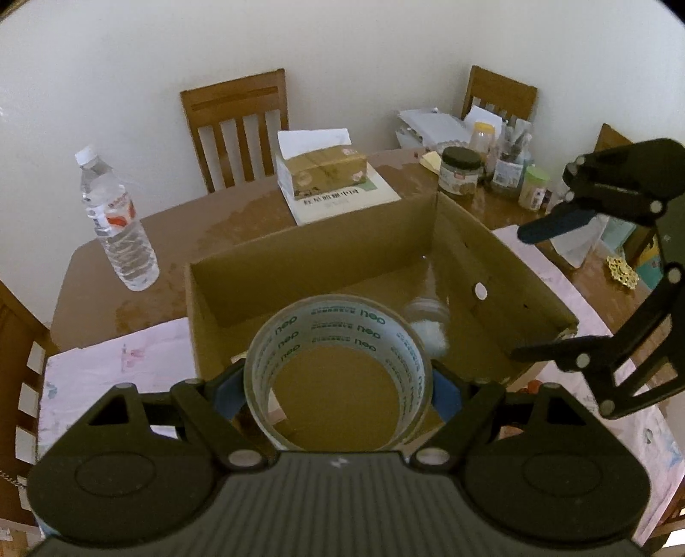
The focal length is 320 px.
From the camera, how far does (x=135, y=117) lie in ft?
2.861

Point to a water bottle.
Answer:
(120, 232)

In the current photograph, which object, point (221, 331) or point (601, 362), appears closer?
point (601, 362)

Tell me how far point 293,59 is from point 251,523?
1.287m

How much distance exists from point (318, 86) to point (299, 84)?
7.7 centimetres

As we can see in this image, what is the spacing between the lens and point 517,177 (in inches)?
19.44

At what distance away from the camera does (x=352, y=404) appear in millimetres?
289

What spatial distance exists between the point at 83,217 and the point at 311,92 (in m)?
1.080

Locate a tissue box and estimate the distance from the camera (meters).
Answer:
(326, 167), 0.474 meters

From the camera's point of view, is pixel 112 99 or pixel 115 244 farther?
pixel 112 99

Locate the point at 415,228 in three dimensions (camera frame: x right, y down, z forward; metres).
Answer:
(0.092, -0.071, 0.366)

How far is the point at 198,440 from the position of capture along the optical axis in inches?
2.60

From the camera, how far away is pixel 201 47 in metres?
0.800

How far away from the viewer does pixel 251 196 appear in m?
0.553

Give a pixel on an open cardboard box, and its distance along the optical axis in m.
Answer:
(300, 244), 0.317 m

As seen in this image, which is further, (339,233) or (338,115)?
(338,115)

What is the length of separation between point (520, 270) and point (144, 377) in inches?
16.05

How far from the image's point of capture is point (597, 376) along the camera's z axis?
106 mm

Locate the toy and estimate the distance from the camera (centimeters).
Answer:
[430, 332], 29.6 centimeters

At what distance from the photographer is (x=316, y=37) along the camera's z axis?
91.9 centimetres

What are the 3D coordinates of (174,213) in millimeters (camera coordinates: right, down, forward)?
(-312, -142, 539)
